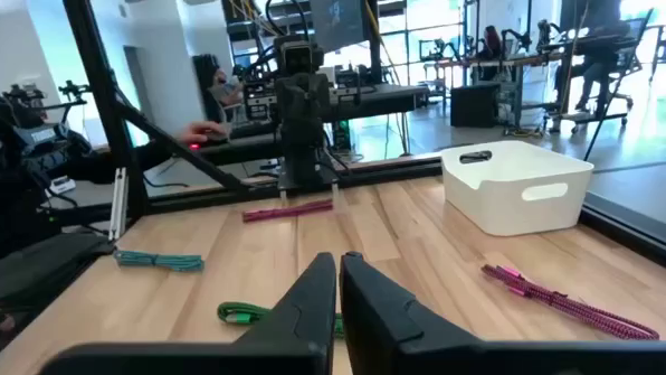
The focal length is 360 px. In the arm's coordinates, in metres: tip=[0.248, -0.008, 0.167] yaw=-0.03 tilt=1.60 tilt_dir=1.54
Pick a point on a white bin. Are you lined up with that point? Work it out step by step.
White bin: at (517, 191)
Spot straight below the gripper: below the image
Offset right in the image: about 0.246 m
Offset up in the image: about 0.339 m
Image right, in the arm's axes = (cos(yaw), sin(yaw)) = (cos(-0.03), sin(-0.03)) = (1.000, -0.030)
Image up, in the arm's axes = (-sin(yaw), cos(yaw)) = (0.030, 1.000)
Move = offset right * image right + offset up * image up = 0.246 * (1.000, -0.030) + 0.339 * (0.030, 1.000) = (0.256, 0.332) m
Goal = tip + move = (0.248, -0.008) + (0.256, 0.332) = (0.504, 0.324) m
Distance to move = sqrt(0.256^2 + 0.332^2) = 0.419 m
Lined up (within 0.02 m)? 0.419 >= 0.02, so no
